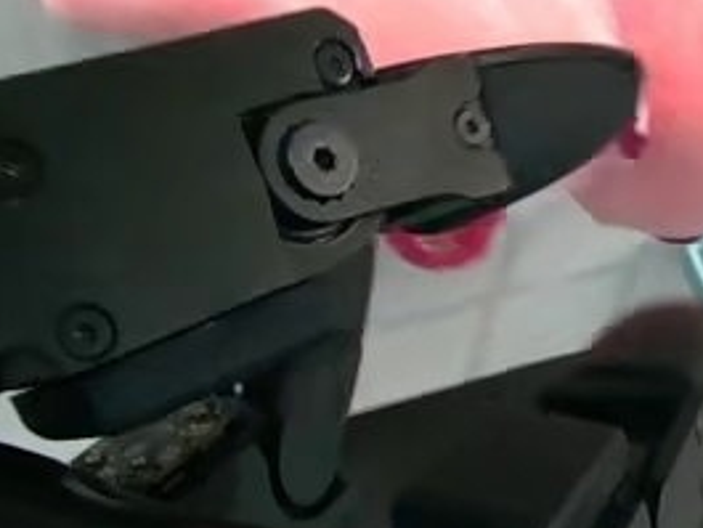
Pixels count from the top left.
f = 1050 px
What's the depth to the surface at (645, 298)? That's 624 millimetres.
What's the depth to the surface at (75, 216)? That's 82 millimetres.
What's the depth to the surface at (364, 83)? That's 96 millimetres.
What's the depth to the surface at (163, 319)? That's 86 millimetres.
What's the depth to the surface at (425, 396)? That's 617 millimetres.
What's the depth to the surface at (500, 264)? That's 524 millimetres.
